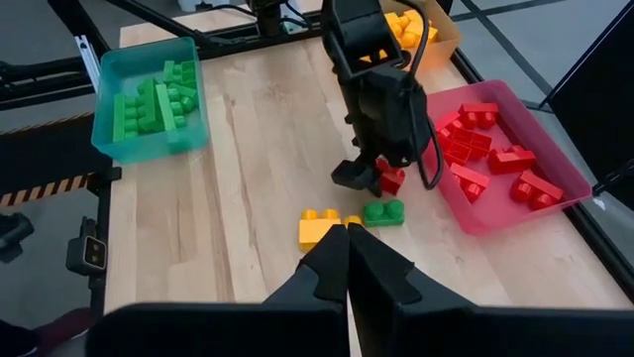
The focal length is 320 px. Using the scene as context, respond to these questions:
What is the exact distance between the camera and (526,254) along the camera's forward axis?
0.479m

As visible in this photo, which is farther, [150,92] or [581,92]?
[581,92]

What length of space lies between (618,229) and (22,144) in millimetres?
2899

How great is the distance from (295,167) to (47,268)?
1.415 metres

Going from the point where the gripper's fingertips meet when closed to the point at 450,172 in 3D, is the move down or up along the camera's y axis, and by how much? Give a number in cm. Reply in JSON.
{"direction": "up", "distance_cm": 3.2}

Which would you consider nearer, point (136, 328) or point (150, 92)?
point (136, 328)

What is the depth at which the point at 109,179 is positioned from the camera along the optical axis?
566 mm

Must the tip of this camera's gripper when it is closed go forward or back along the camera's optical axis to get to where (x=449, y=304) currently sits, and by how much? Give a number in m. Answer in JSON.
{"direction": "back", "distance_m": 0.052}

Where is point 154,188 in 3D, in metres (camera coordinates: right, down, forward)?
(-0.287, 0.014, 0.558)

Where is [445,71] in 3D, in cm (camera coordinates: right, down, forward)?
(27.2, -23.3, 68.3)

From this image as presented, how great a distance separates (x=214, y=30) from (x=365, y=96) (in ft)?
1.755

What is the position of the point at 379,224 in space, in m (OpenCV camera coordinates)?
(0.097, 0.069, 0.504)

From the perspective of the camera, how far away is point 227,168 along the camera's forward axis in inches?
22.68

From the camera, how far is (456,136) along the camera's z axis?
0.565m

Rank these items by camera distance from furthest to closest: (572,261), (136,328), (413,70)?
(572,261) → (413,70) → (136,328)

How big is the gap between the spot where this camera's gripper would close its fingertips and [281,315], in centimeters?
7.6

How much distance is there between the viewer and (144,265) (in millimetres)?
489

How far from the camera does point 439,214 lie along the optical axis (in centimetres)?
51.7

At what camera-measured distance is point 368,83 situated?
1.224 feet

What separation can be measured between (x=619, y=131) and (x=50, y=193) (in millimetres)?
2572

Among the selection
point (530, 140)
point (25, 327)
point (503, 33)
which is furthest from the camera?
point (503, 33)

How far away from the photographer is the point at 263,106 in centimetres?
65.0

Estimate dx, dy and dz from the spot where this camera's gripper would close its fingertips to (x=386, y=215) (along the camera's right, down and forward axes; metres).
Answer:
(0.096, 0.035, 0.390)

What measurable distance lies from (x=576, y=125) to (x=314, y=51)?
4.825ft

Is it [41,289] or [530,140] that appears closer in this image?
[530,140]

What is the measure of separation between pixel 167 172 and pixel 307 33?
44.6cm

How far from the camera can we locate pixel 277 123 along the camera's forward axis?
2.054 feet
